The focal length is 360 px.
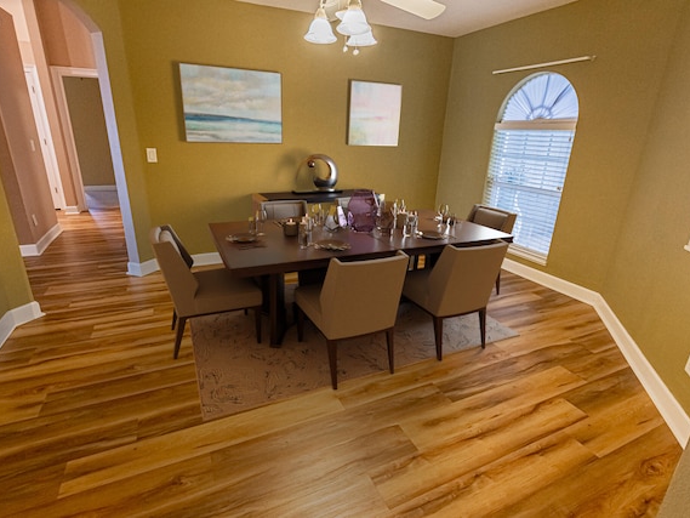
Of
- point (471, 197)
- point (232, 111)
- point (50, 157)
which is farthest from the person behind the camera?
point (50, 157)

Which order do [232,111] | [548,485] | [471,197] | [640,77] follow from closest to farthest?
1. [548,485]
2. [640,77]
3. [232,111]
4. [471,197]

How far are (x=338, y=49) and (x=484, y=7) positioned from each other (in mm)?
1494

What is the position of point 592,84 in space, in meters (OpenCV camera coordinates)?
(2.17, -1.53, 3.25)

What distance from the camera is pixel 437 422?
195 centimetres

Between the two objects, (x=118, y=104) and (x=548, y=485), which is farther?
(x=118, y=104)

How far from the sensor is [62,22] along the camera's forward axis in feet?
17.5

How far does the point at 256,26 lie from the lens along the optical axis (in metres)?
3.61

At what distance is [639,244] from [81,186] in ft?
25.6

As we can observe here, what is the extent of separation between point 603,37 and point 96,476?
4.59 metres

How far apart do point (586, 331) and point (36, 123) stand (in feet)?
25.4

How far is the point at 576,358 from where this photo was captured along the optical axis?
8.52ft

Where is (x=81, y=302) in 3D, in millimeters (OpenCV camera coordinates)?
(-2272, 377, 3074)

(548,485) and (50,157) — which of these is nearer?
(548,485)

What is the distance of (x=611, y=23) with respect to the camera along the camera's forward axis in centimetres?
307

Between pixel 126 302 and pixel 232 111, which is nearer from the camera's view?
pixel 126 302

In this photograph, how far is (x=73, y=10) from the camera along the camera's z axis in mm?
2732

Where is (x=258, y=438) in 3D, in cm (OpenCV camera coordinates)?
(-43, 89, 179)

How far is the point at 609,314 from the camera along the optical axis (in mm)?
3108

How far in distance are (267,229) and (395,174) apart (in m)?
2.60

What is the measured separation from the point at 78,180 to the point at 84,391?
222 inches

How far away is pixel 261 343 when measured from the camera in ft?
8.44

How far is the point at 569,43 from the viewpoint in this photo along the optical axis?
338 centimetres
